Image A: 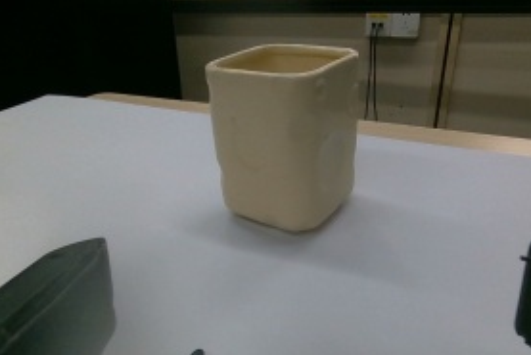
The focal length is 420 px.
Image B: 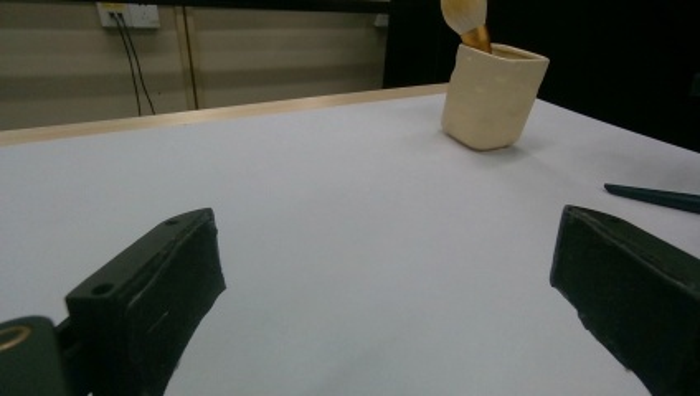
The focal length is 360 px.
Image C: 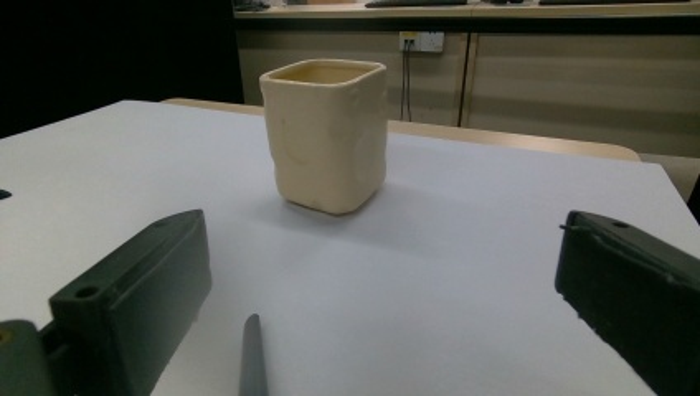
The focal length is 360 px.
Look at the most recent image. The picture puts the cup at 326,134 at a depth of 25.5 cm.
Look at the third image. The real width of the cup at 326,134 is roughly 9.5 cm.
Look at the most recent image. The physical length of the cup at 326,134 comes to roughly 13.4 cm.
